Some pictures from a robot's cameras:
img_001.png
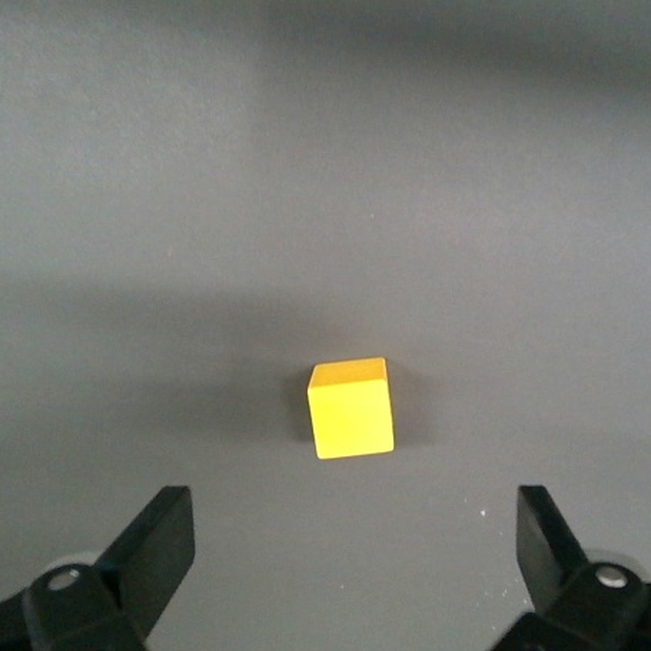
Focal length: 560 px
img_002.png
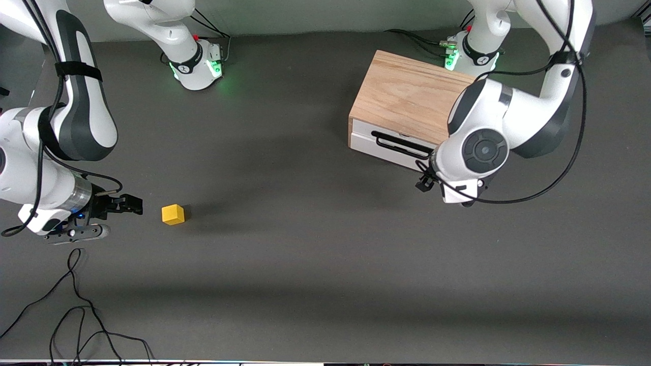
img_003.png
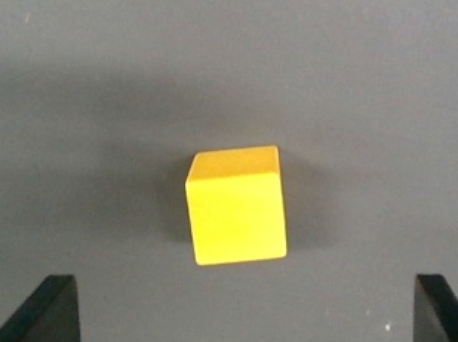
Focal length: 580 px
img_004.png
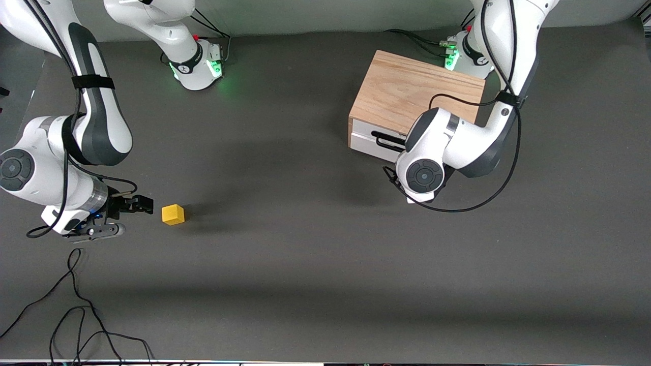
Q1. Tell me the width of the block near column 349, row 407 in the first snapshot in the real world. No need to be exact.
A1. 5 centimeters.

